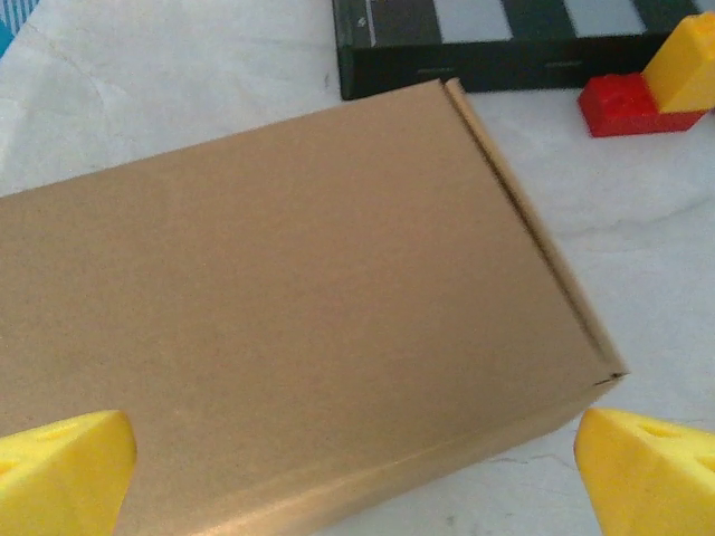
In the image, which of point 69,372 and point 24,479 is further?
point 69,372

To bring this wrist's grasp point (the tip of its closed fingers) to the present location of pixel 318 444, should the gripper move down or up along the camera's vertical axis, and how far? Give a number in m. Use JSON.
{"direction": "down", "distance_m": 0.024}

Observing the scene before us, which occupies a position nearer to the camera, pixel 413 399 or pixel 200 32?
pixel 413 399

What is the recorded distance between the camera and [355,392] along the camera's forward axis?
0.155 metres

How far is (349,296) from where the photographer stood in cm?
16.9

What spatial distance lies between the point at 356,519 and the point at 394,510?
0.017m

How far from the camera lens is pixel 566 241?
244 mm

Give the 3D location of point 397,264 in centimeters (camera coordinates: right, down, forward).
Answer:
(1.8, -0.2, 17.5)

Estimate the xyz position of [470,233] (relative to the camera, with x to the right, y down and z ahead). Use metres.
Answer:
(0.049, -0.015, 0.181)

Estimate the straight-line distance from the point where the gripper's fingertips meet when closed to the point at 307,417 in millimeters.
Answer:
63

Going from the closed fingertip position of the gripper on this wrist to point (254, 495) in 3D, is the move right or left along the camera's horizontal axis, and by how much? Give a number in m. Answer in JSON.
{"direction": "left", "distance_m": 0.032}

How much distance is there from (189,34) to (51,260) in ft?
0.693

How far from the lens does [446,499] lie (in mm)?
193

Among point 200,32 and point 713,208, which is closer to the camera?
point 713,208

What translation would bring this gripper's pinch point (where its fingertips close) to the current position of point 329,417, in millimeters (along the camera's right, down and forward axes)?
(-8, 16, 59)

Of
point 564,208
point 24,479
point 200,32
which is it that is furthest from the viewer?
point 200,32

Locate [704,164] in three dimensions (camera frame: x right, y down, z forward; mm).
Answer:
(217, -64, 266)

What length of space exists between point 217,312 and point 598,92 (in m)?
0.255

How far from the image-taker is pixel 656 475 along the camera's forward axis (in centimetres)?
7.1

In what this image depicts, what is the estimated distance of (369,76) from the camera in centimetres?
26.4

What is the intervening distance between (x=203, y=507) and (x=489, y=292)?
0.126 metres

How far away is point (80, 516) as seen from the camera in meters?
0.077

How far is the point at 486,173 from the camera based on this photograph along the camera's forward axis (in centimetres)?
19.4

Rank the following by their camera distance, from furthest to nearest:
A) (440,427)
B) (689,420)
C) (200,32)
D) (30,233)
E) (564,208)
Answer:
1. (200,32)
2. (564,208)
3. (689,420)
4. (30,233)
5. (440,427)

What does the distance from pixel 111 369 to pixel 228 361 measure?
0.042 metres

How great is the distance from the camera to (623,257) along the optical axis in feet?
0.790

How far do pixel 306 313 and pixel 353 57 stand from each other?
16.4 centimetres
